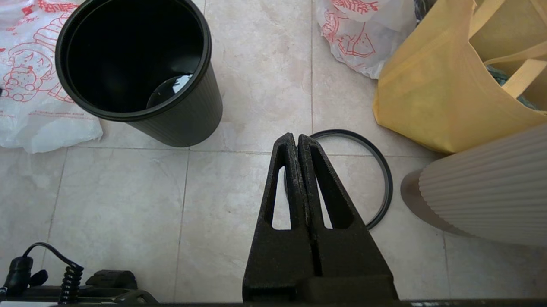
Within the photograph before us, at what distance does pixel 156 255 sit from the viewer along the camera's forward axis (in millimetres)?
633

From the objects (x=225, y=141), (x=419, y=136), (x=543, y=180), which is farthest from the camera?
(x=225, y=141)

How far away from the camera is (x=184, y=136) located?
1.963ft

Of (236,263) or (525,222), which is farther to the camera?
(236,263)

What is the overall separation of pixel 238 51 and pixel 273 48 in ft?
0.305

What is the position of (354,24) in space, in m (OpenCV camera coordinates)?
(0.189, -0.301, 0.642)

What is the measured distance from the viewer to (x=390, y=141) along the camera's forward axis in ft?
2.269

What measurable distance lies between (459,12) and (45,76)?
85.2 centimetres

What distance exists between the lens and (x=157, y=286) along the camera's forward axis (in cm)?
61.7

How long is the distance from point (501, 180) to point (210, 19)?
2.457 feet

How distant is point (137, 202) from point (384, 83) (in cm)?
65.2

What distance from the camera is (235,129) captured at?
0.701 metres

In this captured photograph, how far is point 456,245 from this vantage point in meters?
0.636

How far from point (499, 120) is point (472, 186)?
4.31 inches

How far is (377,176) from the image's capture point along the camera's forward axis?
673 millimetres

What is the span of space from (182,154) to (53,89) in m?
0.323

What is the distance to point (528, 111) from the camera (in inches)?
14.36

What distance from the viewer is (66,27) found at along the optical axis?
469 mm

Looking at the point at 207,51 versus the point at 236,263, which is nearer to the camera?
the point at 207,51

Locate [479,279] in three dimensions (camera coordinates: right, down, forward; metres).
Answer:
(0.469, 0.288, 0.619)

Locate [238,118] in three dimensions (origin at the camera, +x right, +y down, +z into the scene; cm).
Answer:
(-9.1, -8.8, 70.7)

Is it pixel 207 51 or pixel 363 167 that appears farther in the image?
pixel 363 167

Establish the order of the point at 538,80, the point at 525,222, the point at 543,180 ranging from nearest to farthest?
the point at 543,180 → the point at 525,222 → the point at 538,80
